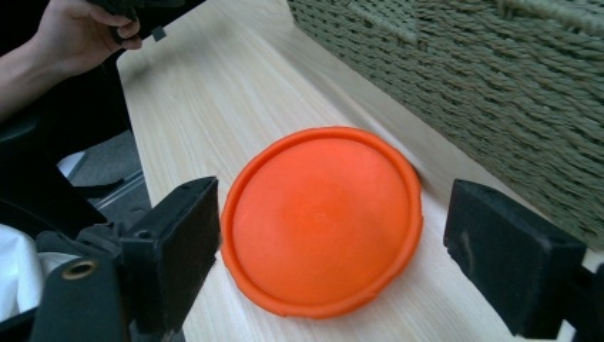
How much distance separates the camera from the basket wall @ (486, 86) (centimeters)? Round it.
17 cm
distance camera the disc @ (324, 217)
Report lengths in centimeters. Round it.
23 cm
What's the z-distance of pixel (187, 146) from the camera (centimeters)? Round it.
34 cm
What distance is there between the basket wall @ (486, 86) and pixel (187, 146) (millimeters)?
288 mm
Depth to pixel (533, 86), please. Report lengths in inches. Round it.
6 in
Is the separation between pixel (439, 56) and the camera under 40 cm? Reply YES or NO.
YES
